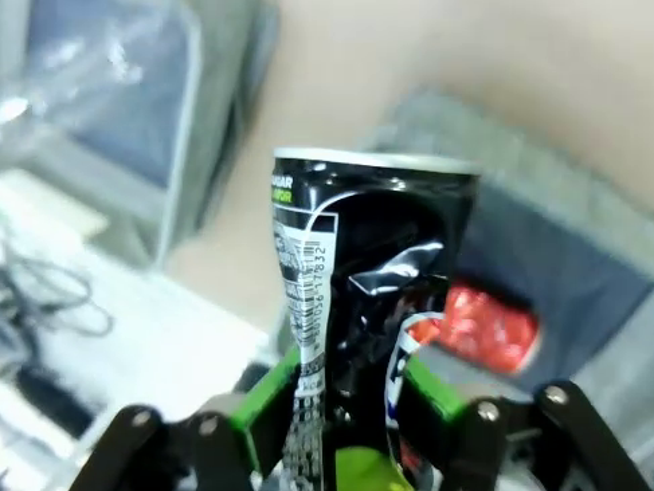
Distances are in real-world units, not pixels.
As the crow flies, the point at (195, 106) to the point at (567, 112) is 24 centimeters.
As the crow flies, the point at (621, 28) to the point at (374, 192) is 27 centimeters.
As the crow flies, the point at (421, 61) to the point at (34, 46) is 36 centimeters.
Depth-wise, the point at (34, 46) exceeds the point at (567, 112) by 9 centimeters.
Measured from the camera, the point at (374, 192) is 11 centimeters away.
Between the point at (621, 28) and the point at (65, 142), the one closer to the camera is the point at (621, 28).
